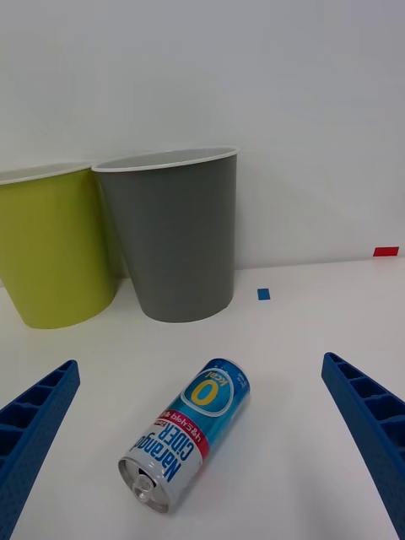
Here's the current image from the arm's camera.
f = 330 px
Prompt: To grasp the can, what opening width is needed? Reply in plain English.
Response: About 53 mm, judging by the image.

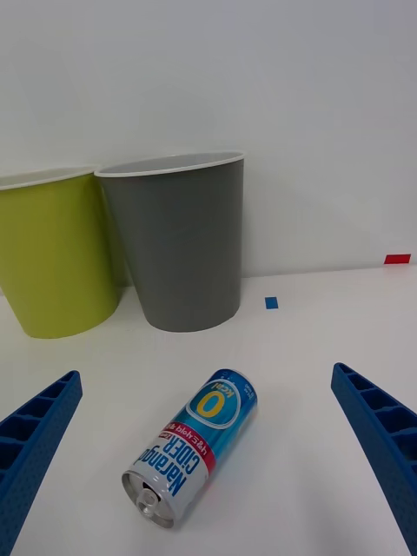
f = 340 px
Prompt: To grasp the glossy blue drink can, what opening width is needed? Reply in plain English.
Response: About 51 mm, judging by the image.

